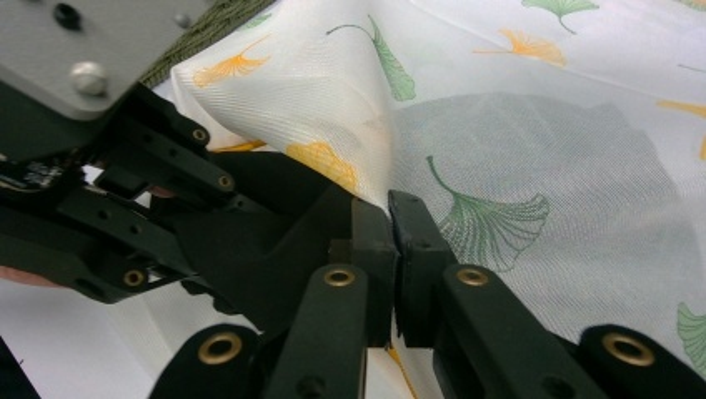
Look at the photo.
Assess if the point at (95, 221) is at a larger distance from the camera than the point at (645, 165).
nope

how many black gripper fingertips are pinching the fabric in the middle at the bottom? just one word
two

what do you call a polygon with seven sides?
a heptagon

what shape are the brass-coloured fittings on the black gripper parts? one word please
round

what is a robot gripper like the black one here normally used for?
grasping and holding things

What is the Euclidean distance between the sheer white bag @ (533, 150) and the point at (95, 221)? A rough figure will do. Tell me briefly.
That's roughly 0.24 m.

